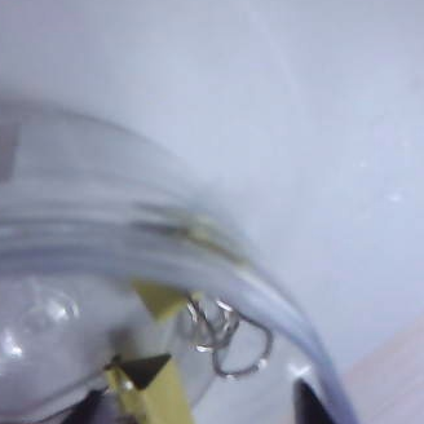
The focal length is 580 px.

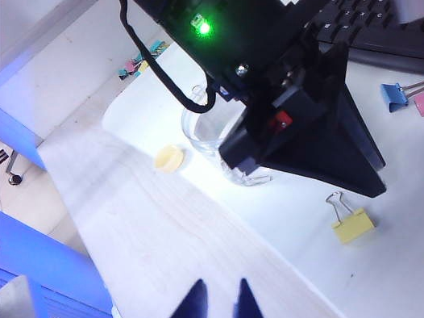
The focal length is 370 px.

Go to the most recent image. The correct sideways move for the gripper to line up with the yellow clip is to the right.
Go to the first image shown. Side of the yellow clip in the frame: left.
